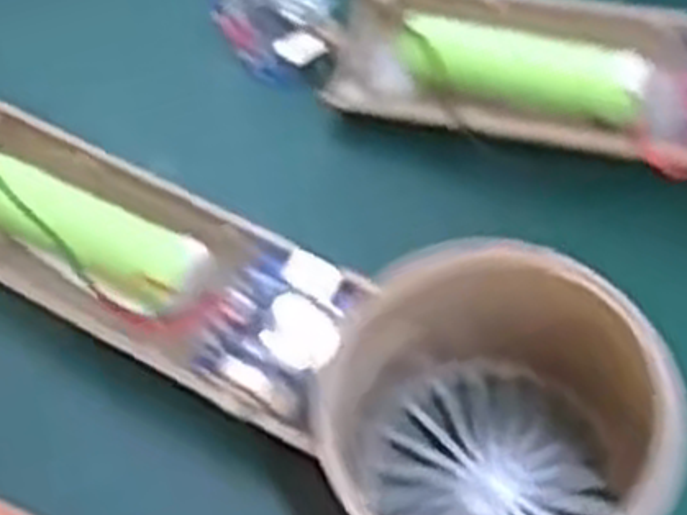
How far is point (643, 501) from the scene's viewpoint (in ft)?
0.686

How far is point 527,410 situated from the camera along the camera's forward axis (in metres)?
0.267

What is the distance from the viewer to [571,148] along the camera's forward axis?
10.84 inches

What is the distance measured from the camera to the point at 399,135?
0.286 meters

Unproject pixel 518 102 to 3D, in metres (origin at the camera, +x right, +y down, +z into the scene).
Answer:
(0.037, -0.033, 0.276)

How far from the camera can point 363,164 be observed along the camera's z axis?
0.293 metres

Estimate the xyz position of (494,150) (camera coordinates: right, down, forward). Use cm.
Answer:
(3.2, -2.3, 28.0)

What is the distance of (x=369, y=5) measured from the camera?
289mm

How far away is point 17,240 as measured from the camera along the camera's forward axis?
0.264 metres

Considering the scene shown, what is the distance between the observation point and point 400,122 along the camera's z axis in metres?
0.281

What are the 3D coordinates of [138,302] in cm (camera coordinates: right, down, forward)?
(-4.1, 0.9, 26.0)

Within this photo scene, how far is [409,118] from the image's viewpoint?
0.918 feet

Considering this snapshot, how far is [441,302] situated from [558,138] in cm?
6.3
